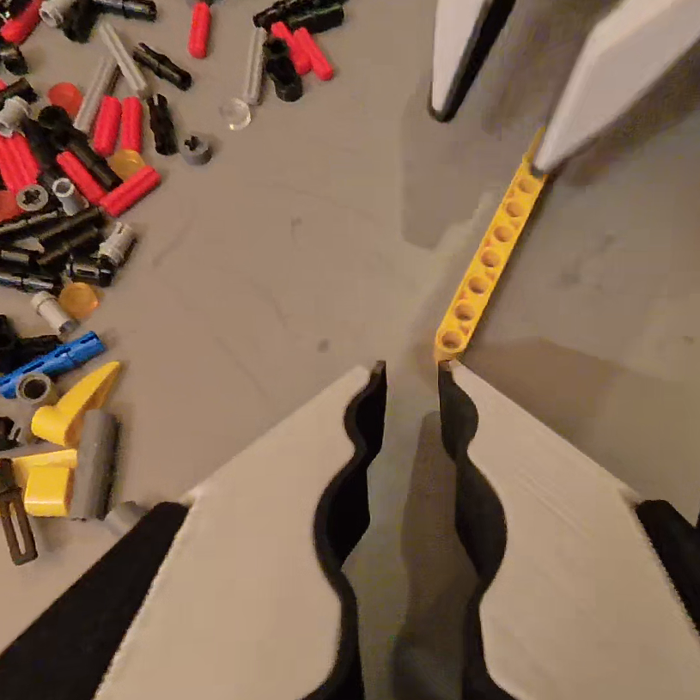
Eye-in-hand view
From where the picture was taken, point (493, 189) is about 188 millimeters away.
The camera sees point (299, 220) at a depth of 185 millimeters.
The estimated depth of point (392, 666) from the camera is 139 millimeters.
From the viewpoint of this photo, point (656, 694) is 63 millimeters away.
From point (392, 666) to point (573, 48) it is 177 millimeters.
From where the picture was taken, point (573, 48) is about 207 millimeters away.
From where the picture was taken, point (325, 340) is about 171 millimeters away.
The estimated distance from point (299, 220) to point (325, 340) is 34 millimeters.
